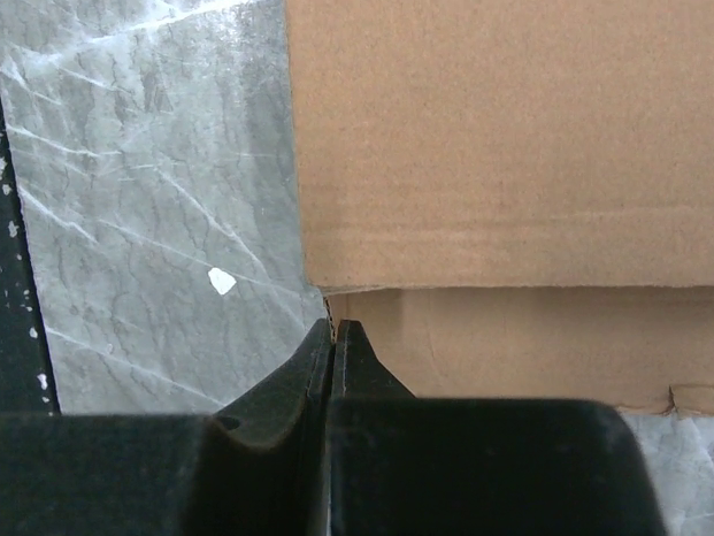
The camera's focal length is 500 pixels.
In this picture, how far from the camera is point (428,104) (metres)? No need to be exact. Approximately 0.09 metres.
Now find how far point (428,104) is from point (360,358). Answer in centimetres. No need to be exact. My estimate is 5 centimetres.
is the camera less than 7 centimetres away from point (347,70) No
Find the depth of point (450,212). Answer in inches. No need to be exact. It's roughly 4 inches from the lens.
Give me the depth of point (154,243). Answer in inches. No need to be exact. Its depth is about 7 inches.
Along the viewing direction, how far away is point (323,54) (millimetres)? Somewhere near 93 millimetres.
